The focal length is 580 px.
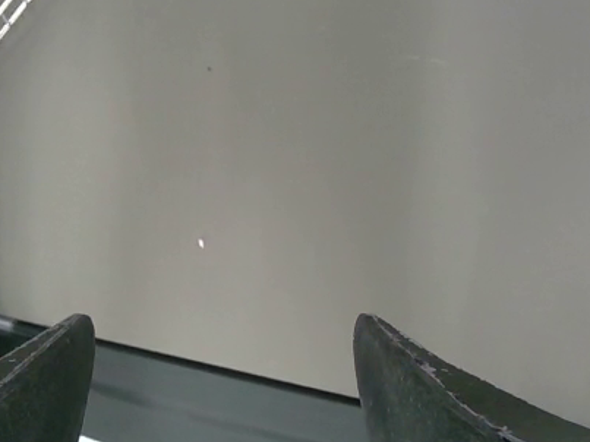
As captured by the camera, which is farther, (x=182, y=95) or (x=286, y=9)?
(x=182, y=95)

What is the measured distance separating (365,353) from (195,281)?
39.9 cm

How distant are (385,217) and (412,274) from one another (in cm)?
4.9

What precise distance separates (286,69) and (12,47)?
0.287 meters

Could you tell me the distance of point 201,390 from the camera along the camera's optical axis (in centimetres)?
54.2

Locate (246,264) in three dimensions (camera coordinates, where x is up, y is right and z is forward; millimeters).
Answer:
(-38, -43, 500)

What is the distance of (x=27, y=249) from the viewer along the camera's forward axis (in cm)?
58.9

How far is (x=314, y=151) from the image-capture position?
0.458m

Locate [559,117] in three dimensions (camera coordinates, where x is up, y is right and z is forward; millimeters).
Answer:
(67, 173, 396)

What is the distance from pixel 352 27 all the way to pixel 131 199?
0.250 m

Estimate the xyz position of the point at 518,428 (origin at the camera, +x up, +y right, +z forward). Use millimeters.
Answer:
(-29, 31, 81)

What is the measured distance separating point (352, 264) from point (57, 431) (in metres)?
0.368

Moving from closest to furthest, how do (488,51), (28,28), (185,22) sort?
(488,51) < (185,22) < (28,28)

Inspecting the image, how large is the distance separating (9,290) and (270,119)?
0.370 meters

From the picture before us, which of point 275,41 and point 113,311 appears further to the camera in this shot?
point 113,311

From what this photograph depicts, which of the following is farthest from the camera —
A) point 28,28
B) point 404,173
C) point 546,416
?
point 28,28

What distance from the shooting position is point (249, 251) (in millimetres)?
496

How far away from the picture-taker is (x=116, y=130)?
1.700 ft

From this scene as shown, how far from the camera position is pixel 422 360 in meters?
0.111

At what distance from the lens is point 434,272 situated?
445 millimetres

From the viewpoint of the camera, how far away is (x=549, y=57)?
391 mm

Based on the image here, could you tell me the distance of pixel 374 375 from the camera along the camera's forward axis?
12.9cm

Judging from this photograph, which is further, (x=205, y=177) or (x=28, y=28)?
(x=28, y=28)
